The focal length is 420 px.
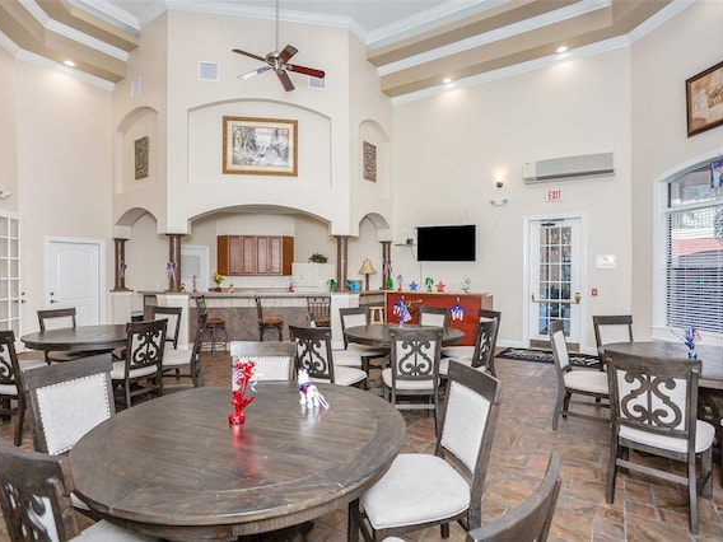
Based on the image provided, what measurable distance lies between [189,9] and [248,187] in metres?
3.02

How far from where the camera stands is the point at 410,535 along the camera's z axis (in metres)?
2.21

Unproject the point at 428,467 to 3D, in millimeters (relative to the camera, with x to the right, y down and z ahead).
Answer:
(309, 910, 1941)

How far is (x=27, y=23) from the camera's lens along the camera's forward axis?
19.8ft

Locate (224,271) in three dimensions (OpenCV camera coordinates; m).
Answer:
(-3.10, 0.01, 9.48)

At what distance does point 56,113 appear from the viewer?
7.10 metres

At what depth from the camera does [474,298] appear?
7.05 meters

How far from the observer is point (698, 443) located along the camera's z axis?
7.74ft

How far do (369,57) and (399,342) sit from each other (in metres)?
6.33

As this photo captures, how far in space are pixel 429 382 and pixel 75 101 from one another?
7852mm

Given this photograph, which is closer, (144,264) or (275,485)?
(275,485)

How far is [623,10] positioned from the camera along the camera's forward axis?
5.81 m

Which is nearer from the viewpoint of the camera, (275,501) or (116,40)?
(275,501)

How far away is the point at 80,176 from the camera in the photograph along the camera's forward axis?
746 centimetres

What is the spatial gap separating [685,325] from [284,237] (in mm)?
7482

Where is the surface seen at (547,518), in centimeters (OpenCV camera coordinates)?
(42, 56, 96)

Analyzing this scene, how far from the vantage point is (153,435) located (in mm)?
1645

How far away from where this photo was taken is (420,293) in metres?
7.59

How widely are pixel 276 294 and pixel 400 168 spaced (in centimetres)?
368

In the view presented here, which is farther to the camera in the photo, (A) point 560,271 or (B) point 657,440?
(A) point 560,271

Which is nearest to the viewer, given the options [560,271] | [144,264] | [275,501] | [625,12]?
[275,501]

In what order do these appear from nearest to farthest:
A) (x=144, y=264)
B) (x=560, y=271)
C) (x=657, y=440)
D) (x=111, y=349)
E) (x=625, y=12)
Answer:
(x=657, y=440) < (x=111, y=349) < (x=625, y=12) < (x=560, y=271) < (x=144, y=264)

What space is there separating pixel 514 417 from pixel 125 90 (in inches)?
327
